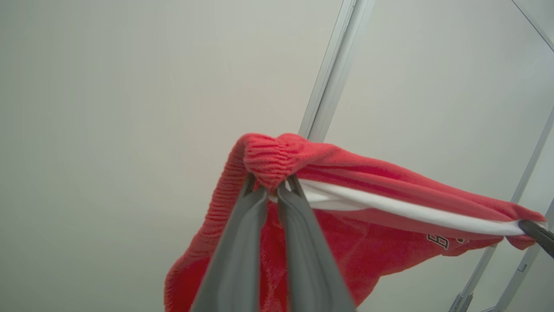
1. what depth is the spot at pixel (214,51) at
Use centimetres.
around 36.5 cm
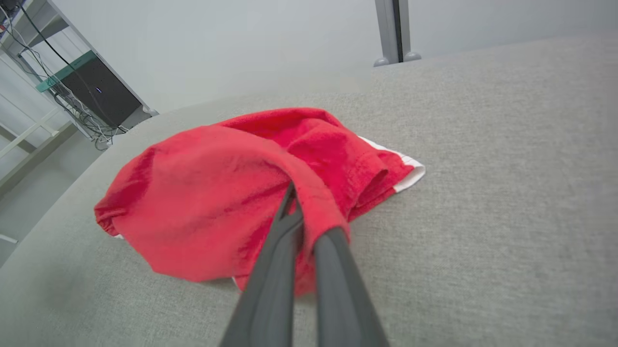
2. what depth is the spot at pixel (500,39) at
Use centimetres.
around 47.6 cm
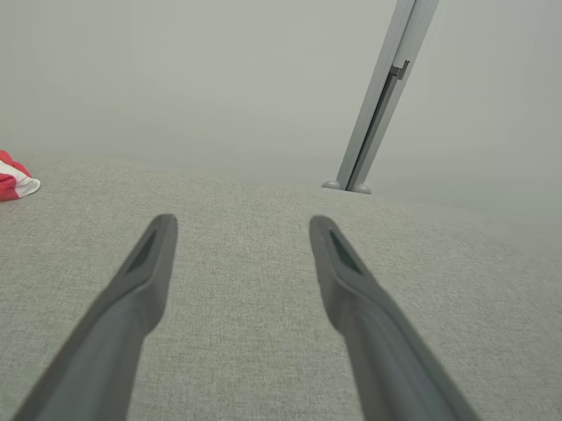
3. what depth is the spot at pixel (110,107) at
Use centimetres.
around 64.0 cm
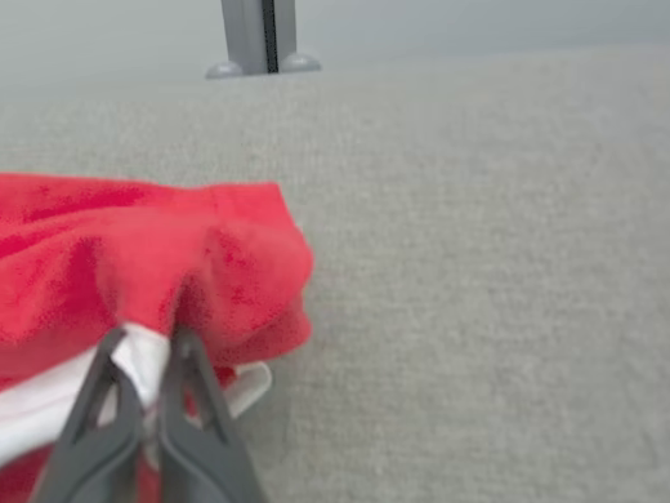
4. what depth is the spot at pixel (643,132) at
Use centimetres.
around 26.2 cm
